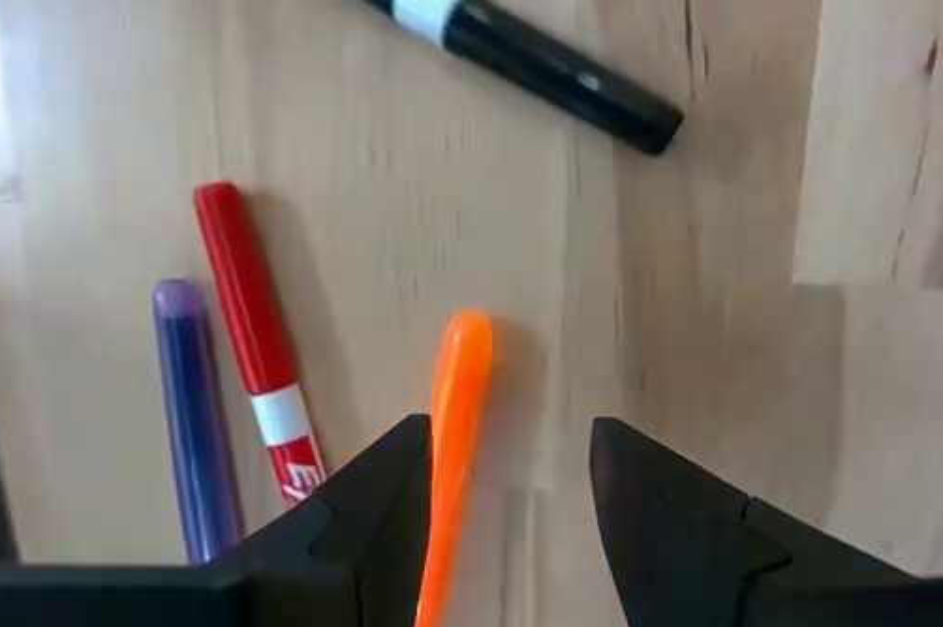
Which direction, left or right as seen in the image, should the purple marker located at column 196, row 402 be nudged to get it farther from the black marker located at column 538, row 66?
Left
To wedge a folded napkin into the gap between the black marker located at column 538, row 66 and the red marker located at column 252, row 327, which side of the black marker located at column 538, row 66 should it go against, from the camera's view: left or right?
Left
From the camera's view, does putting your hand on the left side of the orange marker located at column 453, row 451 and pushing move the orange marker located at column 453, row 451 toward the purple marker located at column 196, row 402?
No
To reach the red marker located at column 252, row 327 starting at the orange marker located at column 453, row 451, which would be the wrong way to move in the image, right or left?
Right
